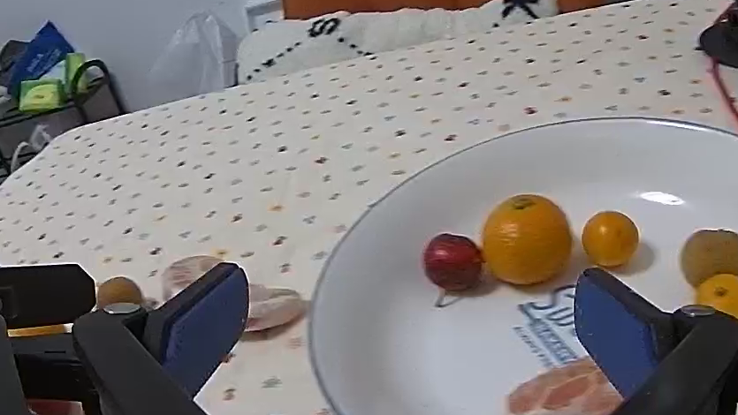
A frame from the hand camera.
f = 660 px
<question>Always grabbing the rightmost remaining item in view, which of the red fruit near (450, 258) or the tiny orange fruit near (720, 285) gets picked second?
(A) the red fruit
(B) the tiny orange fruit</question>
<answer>(A)</answer>
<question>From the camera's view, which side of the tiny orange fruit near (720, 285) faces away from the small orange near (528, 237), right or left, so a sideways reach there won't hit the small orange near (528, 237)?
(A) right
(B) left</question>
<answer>(A)</answer>
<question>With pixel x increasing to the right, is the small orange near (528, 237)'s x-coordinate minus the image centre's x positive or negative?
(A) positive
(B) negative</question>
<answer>(A)</answer>
